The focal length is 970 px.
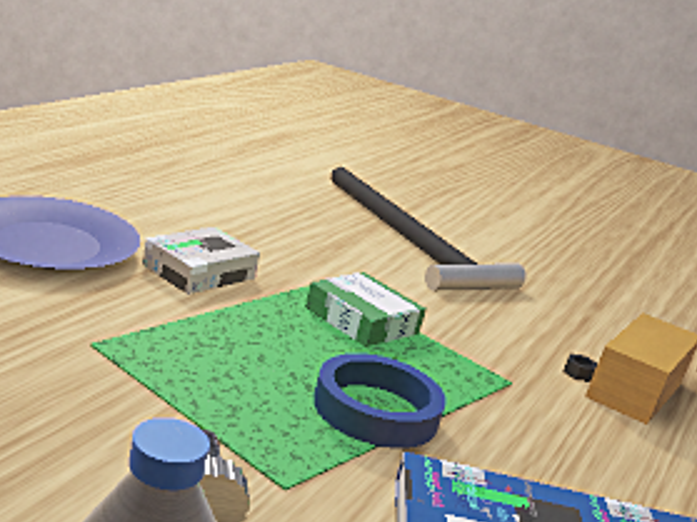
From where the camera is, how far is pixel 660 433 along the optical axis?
0.844 meters

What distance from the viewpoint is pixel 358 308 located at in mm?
867

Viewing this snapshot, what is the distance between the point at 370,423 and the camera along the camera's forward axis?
70.9 centimetres

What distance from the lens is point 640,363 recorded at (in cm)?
84.4

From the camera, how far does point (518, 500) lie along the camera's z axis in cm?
65.1

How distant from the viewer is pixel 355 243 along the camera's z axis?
1104 mm

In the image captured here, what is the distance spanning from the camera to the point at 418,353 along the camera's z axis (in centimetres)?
87.4

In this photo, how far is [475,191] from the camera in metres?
1.398

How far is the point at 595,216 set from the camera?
1.406 meters
